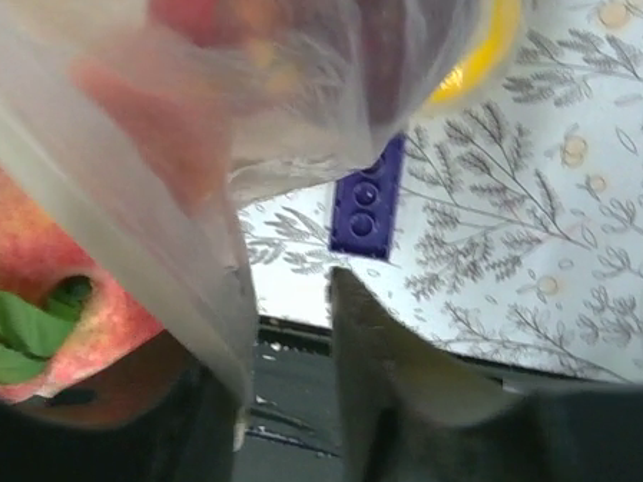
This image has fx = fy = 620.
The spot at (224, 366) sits 105 millimeters from the camera.
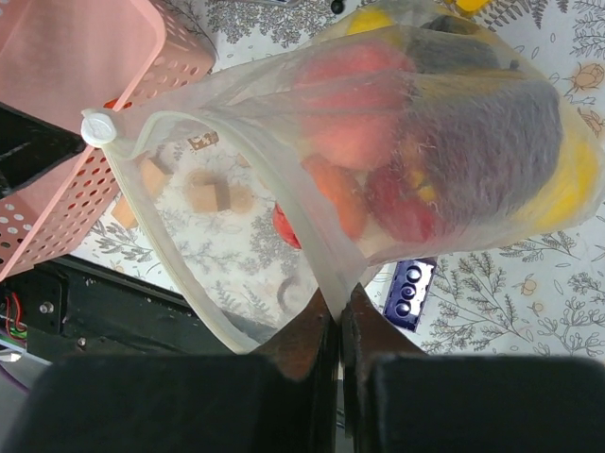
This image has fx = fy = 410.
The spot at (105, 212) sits 448 millimeters from the camera.
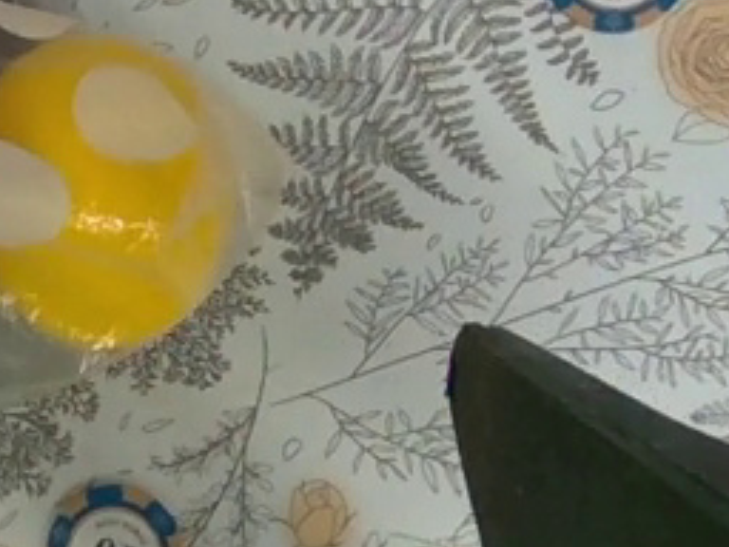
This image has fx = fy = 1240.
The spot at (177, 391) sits 358 millimeters from the camera.
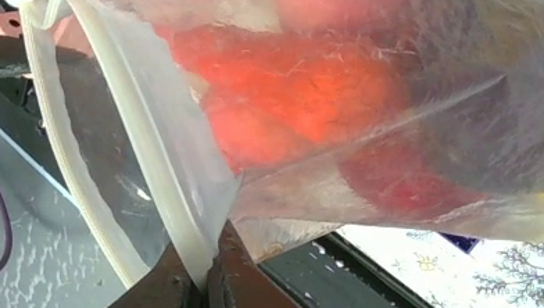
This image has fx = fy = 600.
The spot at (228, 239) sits 123 millimeters from the camera.
